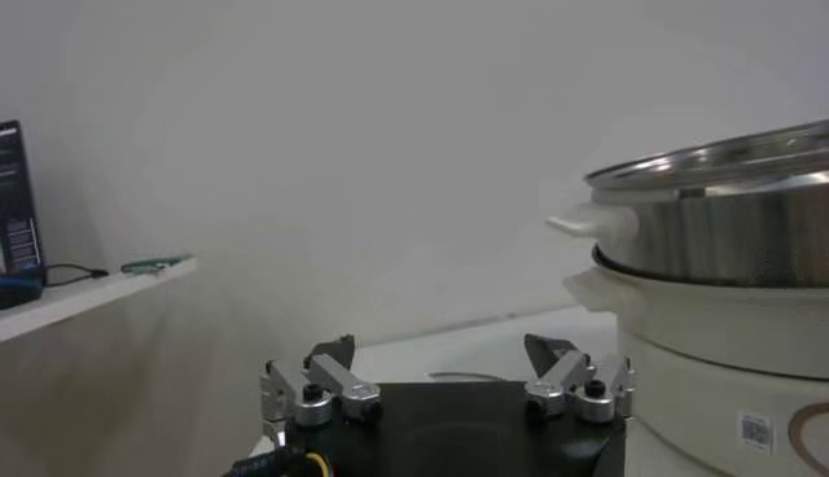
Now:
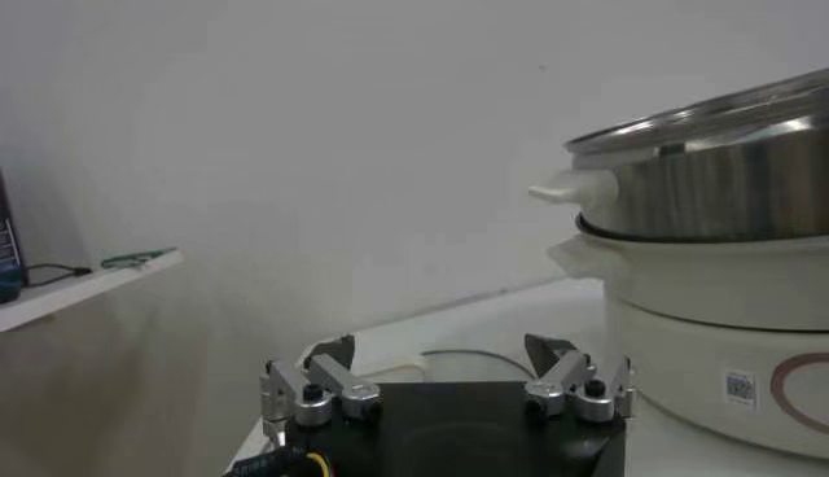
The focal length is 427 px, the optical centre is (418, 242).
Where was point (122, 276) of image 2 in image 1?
[140, 282]
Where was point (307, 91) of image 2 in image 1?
[329, 109]
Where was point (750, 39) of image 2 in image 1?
[768, 79]
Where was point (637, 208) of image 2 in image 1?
[656, 246]
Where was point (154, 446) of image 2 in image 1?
[155, 451]
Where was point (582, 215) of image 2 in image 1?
[598, 248]
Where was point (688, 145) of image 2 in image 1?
[708, 190]
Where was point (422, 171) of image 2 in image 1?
[438, 192]
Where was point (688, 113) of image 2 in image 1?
[706, 152]
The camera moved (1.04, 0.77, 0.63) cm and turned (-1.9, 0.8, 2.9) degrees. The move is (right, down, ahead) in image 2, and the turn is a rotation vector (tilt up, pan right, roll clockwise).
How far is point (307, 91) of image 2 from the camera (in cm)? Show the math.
Same point in image 1: (329, 109)
Lens distortion: small
With the camera's turn undone = (329, 109) rotated by (1.9, -0.8, -2.9) degrees = (315, 98)
Disparity in x = 315 - 307 = 8 px, too small to triangulate
Depth by eye: about 65.0 cm
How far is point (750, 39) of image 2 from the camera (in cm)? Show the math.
Same point in image 1: (768, 79)
Lens distortion: small
With the camera's turn undone = (768, 79) rotated by (1.9, -0.8, -2.9) degrees = (754, 47)
Disparity in y = 47 - 39 = 8 px, too small to triangulate
Depth by eye: about 59.9 cm
